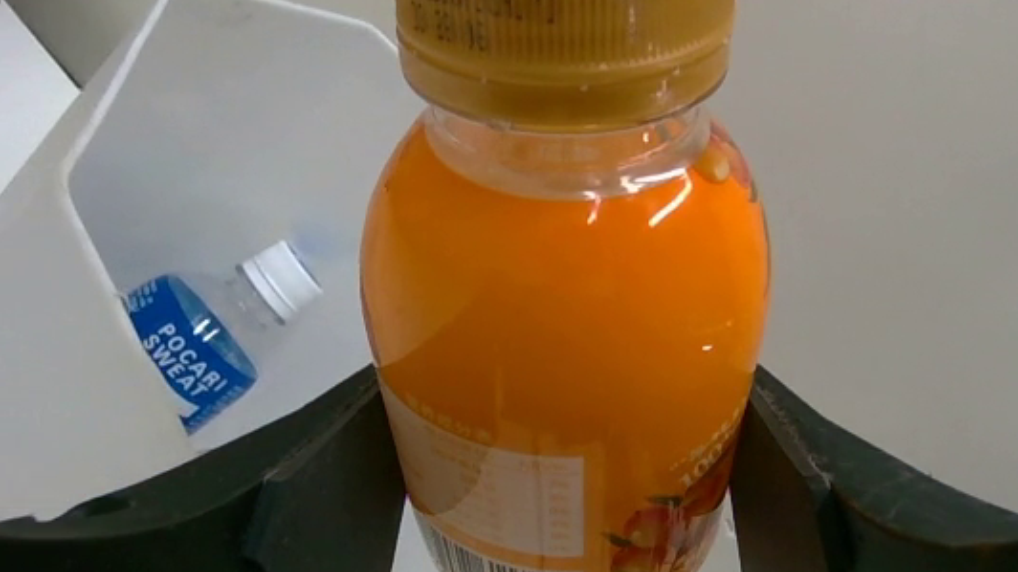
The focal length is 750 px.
1. Would the claim that the white cap at (x=286, y=284) is larger than the bottle at (x=565, y=255) be incorrect for the real objects?
Yes.
2. In 'the white cap at (x=286, y=284) is ___ the camera than the bottle at (x=565, y=255)', which phrase, closer to or farther from, would make the sentence right?
Farther from.
3. To crop this photo so the white cap at (x=286, y=284) stays in but the bottle at (x=565, y=255) is cut off, which side should I trim from, right or left?
Right.
4. Would a sleeve tailored to the bottle at (x=565, y=255) be too loose on the white cap at (x=286, y=284)?
Yes.
5. If you sort the bottle at (x=565, y=255) and the white cap at (x=286, y=284) by negative x ascending, which is at index 0, the bottle at (x=565, y=255) or the white cap at (x=286, y=284)?
The bottle.
